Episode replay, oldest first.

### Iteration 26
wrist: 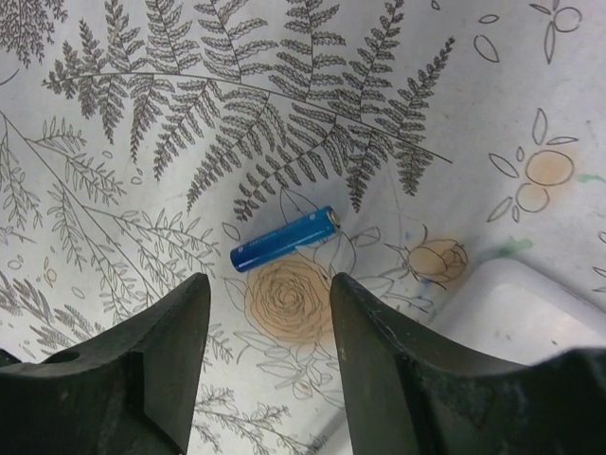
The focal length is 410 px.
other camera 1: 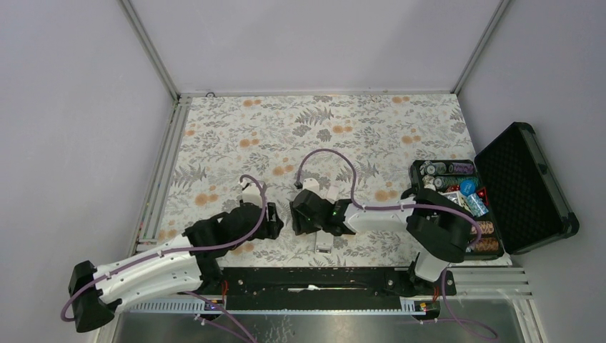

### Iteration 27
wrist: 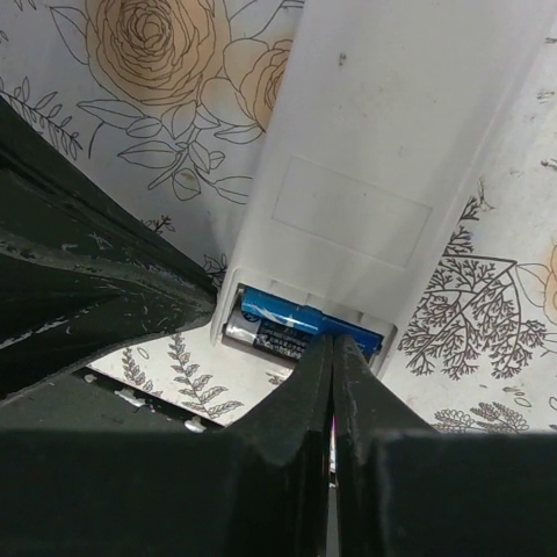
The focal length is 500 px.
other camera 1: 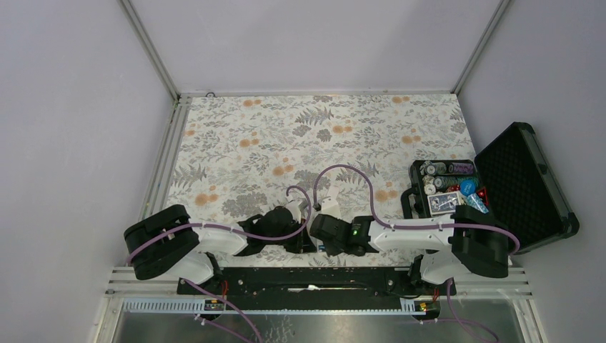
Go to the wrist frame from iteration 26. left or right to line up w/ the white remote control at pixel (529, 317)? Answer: right
